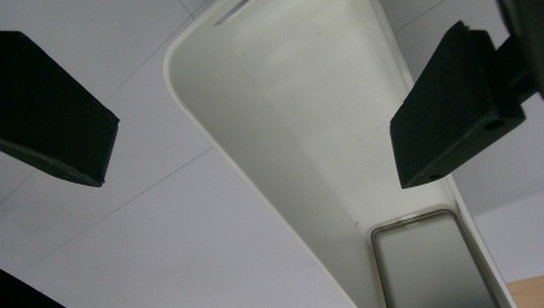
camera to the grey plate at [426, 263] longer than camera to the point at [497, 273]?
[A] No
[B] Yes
B
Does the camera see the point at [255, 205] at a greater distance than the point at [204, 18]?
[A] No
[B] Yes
B
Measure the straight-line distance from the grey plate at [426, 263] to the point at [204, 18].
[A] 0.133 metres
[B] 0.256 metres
B
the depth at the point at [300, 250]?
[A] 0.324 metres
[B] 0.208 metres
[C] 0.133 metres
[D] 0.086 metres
A
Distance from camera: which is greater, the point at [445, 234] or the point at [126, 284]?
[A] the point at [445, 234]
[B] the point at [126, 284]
B
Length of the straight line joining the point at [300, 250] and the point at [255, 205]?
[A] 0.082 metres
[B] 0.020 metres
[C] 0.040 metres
A
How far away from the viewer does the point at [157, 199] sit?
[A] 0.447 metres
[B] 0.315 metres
B
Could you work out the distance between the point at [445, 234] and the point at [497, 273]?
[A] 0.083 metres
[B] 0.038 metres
A
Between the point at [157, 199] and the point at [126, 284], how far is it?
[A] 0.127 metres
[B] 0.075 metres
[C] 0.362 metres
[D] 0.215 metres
D
